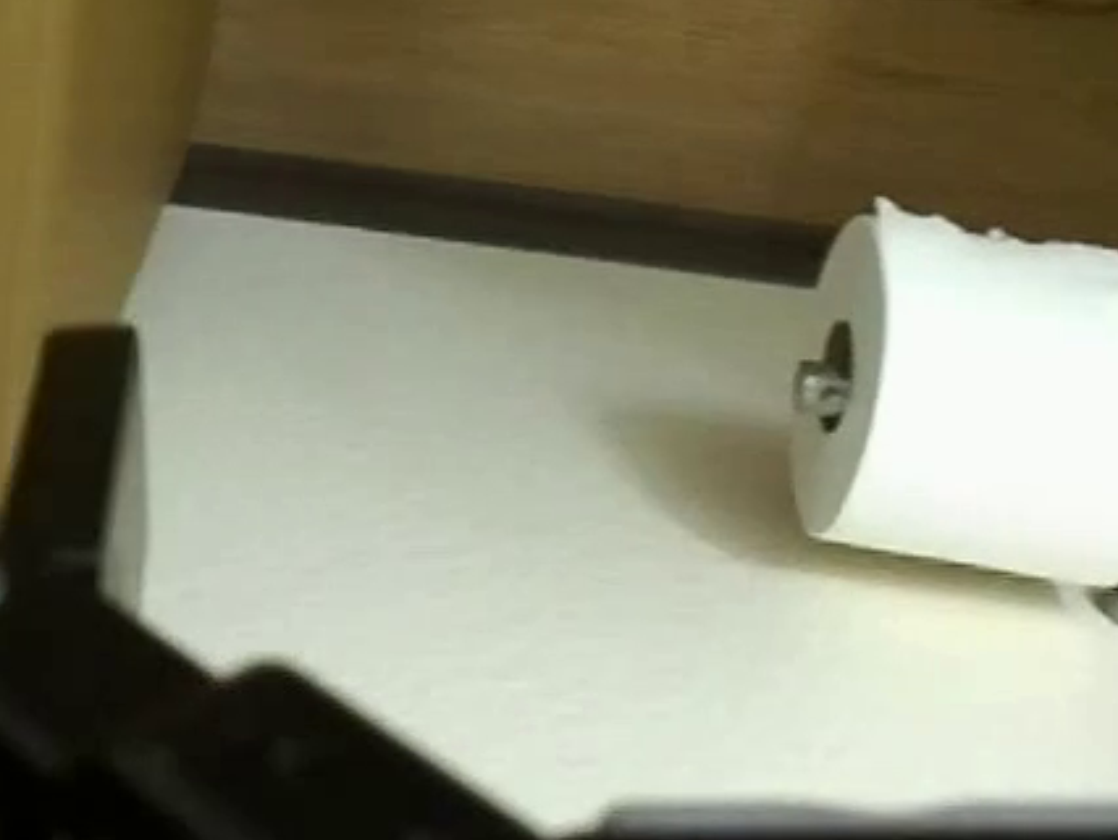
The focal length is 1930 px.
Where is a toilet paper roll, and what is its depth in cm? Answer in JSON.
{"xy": [1014, 392], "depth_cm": 64.3}
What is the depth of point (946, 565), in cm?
72.6
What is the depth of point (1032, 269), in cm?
66.9
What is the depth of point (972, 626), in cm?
68.0
